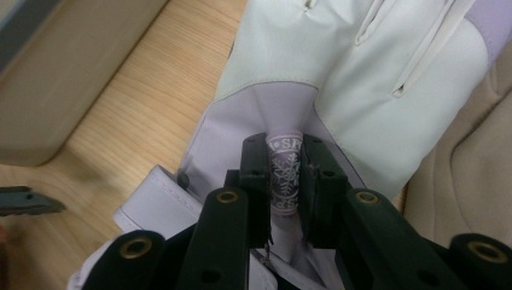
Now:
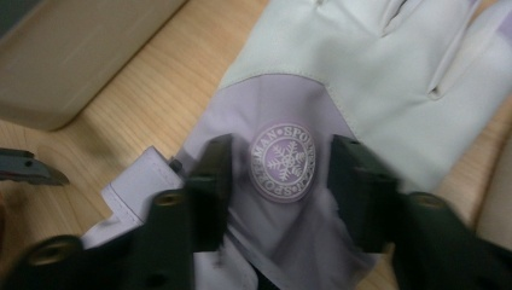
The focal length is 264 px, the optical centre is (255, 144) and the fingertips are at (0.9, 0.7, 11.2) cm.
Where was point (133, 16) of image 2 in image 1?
[100, 51]
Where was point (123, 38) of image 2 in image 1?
[94, 71]
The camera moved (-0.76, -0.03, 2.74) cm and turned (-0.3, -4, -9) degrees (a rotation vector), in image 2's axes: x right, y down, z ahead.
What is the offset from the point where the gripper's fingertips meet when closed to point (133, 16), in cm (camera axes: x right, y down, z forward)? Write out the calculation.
Same point in image 1: (100, 51)
Lens distortion: small
Without the rotation = (100, 51) rotated by (0.3, 4, 9) degrees = (139, 32)
Disparity in y = 32 − 16 = 16 px
Pixels from centre = 32 − 144 = -112 px
Depth = (focal length × move down − pixels from centre × move ahead) ÷ disparity = (264 × (-0.03) − (-112) × 2.74) ÷ 16 = (-7.92 − (-306.88)) ÷ 16 = 298.96 ÷ 16 = 18.7 cm
Right of the camera ≈ -8.8 cm
Down from the camera ≈ -9.2 cm
From the fingertips = (right, down, depth) − fingertips = (-8.8, -9.2, 18.7) − (0.9, 0.7, 11.2) = (-9.7, -9.9, 7.5) cm
Between the fingers? no
